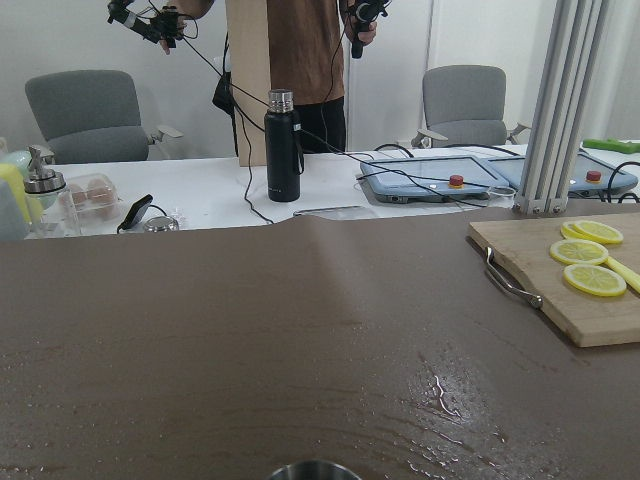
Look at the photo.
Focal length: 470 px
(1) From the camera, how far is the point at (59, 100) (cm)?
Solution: 193.4 cm
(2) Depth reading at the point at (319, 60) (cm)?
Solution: 146.9 cm
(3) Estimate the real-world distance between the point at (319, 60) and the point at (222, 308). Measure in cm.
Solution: 118.8 cm
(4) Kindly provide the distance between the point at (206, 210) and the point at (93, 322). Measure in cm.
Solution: 53.5 cm
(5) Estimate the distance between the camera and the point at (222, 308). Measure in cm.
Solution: 47.5 cm
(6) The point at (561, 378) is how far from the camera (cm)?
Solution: 38.7 cm
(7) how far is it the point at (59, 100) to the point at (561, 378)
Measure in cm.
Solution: 213.4 cm
